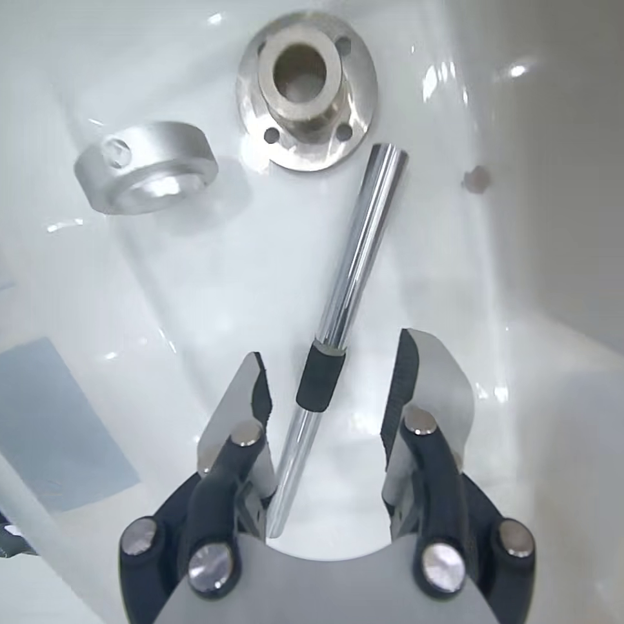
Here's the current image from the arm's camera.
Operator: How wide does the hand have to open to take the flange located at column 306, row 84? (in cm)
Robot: 6.3 cm
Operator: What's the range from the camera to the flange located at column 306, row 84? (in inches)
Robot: 5.0 in
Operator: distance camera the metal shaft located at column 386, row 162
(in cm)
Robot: 13.9 cm
